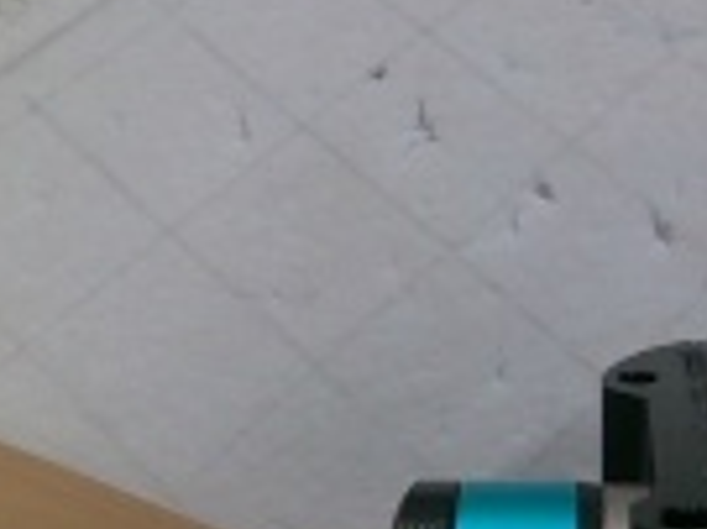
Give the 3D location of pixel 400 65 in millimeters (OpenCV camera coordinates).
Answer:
(6, -24, 142)

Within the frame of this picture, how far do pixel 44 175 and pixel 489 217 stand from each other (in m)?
0.050

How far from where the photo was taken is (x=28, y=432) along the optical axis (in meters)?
0.122

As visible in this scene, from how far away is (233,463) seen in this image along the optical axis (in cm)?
11.7

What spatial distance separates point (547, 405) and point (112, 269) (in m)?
0.049

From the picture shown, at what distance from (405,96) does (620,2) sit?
0.101 feet

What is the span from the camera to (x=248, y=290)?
128mm

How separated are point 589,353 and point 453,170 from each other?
0.028m

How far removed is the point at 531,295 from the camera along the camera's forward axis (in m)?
0.124

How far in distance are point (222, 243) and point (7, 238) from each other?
0.075 ft

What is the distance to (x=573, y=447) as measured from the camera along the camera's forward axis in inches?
4.49

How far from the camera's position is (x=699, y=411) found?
84 mm

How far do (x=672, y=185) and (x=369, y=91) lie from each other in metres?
0.038

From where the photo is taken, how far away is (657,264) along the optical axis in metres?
0.124

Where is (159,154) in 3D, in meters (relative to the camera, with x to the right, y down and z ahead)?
(-0.021, -0.012, 0.138)

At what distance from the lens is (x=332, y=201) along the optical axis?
13.3 cm

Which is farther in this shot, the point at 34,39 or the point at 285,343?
the point at 34,39

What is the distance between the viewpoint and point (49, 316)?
12.8 cm

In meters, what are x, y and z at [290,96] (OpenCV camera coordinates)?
(-0.007, -0.019, 0.141)
